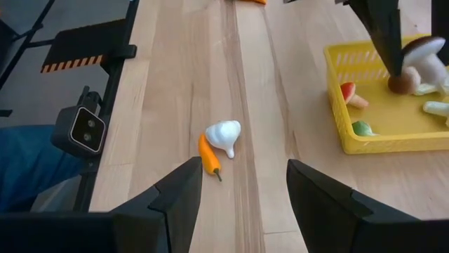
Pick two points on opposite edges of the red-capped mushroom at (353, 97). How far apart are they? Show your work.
Actual size ≈ 3.4 cm
Edges: (343, 83), (361, 108)
Size in pixels = √((361 - 343)² + (108 - 83)²) = 31 px
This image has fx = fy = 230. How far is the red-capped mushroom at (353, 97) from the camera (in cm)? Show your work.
Depth = focal length × actual size / size in pixels = 230 × 3.4 / 31 = 25.2 cm
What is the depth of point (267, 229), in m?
0.21
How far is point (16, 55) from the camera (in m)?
1.83
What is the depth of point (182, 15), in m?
0.40
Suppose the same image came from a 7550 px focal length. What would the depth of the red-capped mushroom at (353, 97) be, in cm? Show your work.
Depth = focal length × actual size / size in pixels = 7550 × 3.4 / 31 = 828.1 cm
